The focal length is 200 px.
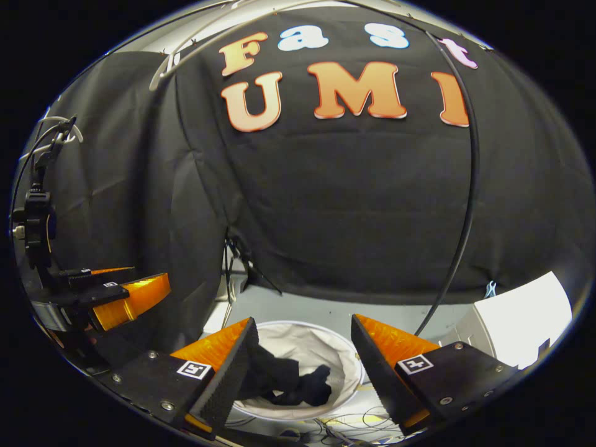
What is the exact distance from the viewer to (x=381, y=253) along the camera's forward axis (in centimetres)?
86.2

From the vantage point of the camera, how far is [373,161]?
0.713 meters

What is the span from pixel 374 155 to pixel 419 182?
22.5 cm

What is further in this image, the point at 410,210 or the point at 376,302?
the point at 376,302

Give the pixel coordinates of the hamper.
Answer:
(334, 354)

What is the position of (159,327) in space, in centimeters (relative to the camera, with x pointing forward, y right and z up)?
(72.4, -74.2, -62.2)

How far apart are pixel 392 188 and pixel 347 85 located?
52.7 centimetres

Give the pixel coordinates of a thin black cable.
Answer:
(473,185)

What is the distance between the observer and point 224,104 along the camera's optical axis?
0.807 meters

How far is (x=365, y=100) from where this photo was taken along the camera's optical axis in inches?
24.18

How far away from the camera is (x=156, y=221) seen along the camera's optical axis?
81.4 centimetres

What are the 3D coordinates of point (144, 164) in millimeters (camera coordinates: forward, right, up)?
(724, -753, 338)

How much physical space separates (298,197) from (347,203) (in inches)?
8.54

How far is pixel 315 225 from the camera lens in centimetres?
90.6

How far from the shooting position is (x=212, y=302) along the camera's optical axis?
1004mm

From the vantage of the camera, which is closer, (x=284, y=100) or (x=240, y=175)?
(x=284, y=100)

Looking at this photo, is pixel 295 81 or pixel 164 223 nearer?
pixel 295 81

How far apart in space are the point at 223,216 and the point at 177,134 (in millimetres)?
602

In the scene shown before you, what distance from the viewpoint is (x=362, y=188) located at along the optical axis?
77.2 centimetres
